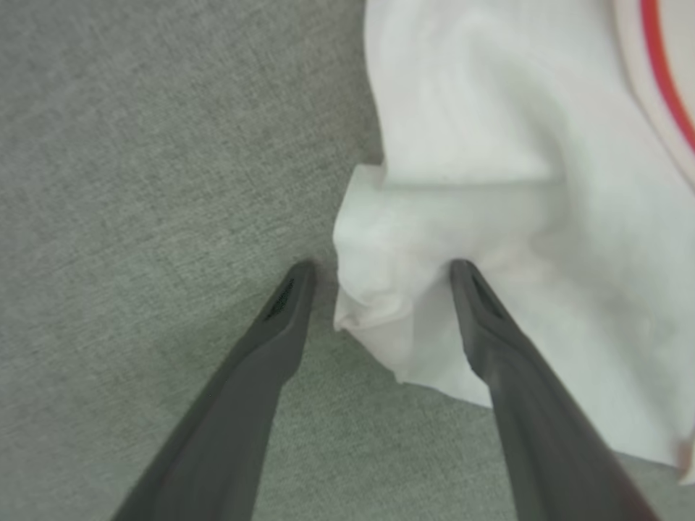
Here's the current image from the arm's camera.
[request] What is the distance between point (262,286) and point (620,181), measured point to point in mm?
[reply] 90 millimetres
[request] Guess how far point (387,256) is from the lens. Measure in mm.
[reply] 91 millimetres
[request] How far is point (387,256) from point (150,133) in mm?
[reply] 65 millimetres
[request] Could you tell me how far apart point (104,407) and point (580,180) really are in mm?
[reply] 150 millimetres
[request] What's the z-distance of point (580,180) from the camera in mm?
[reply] 77 millimetres
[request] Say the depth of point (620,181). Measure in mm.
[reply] 75 millimetres
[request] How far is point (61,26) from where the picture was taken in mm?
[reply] 82 millimetres
